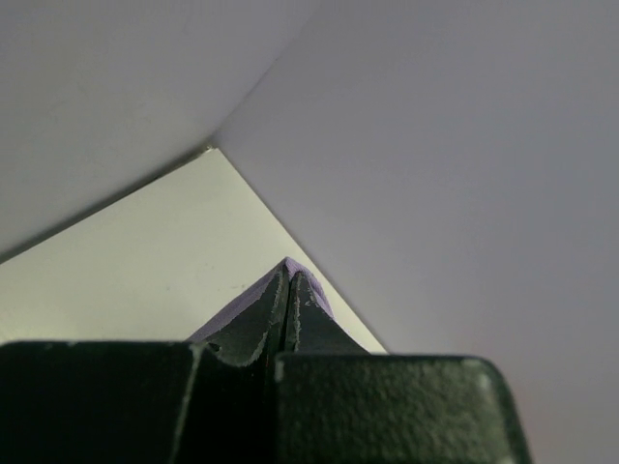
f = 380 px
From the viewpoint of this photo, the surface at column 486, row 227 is 59.9 centimetres away.
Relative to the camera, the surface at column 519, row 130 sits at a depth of 50.6 centimetres.
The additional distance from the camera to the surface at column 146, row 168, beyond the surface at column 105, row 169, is 13.5 centimetres.
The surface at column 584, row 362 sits 64.1 centimetres from the camera.
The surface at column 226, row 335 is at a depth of 8.3 centimetres.
